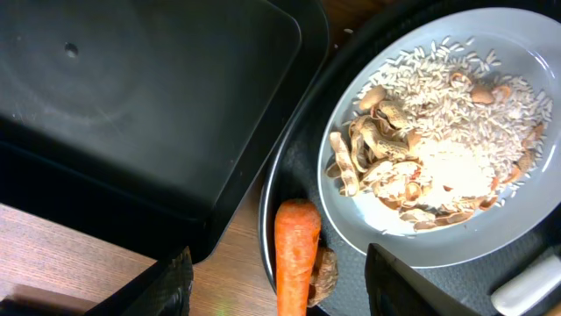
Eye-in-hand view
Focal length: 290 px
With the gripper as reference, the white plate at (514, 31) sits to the right.
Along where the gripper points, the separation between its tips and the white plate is eleven centimetres.
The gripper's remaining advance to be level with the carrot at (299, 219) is nine centimetres.
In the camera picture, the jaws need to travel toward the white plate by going up.
